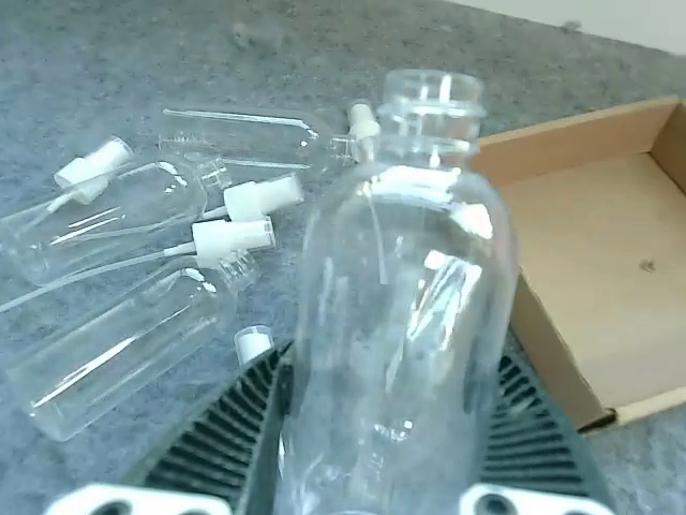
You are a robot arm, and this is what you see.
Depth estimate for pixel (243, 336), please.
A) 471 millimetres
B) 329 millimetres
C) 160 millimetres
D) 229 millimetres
D) 229 millimetres
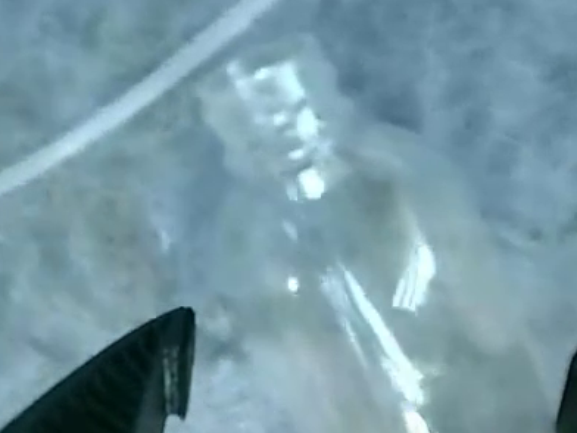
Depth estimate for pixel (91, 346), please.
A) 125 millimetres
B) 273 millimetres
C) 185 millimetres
A) 125 millimetres
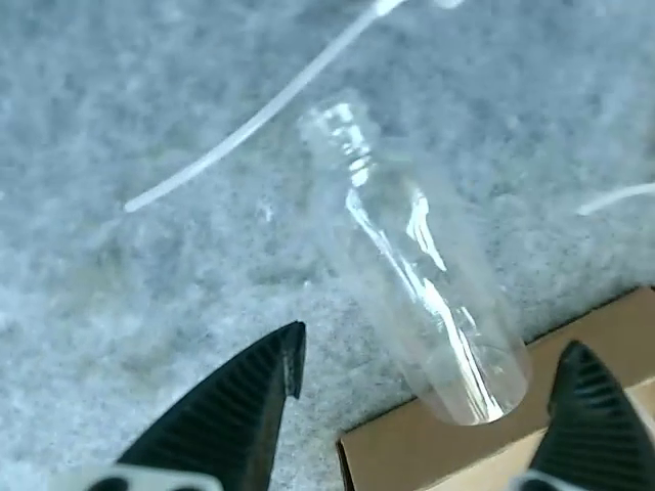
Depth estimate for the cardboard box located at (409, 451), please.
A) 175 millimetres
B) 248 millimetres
A) 175 millimetres
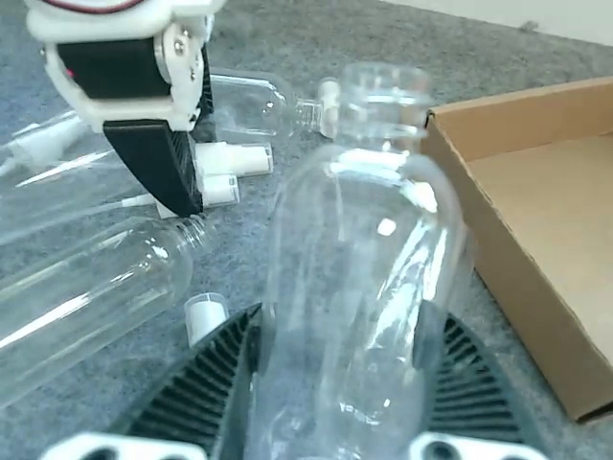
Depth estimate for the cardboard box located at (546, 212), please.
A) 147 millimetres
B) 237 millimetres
B) 237 millimetres
